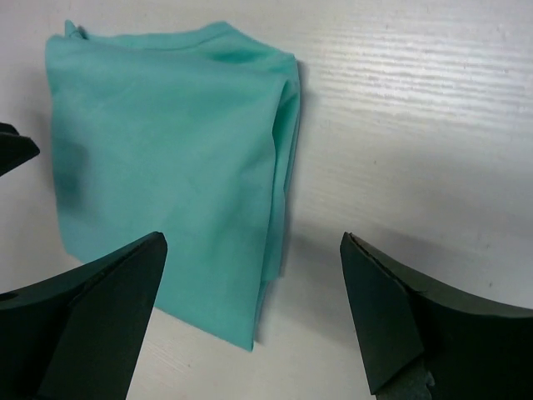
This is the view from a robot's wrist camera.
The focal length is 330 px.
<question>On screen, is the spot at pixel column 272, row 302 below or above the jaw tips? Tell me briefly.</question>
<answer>The spot at pixel column 272, row 302 appears below the jaw tips in the image.</answer>
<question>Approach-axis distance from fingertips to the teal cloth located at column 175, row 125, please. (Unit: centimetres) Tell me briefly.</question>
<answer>Approximately 11.9cm.</answer>
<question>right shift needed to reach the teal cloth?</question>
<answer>no</answer>
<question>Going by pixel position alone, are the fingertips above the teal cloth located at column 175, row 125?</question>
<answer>No.</answer>
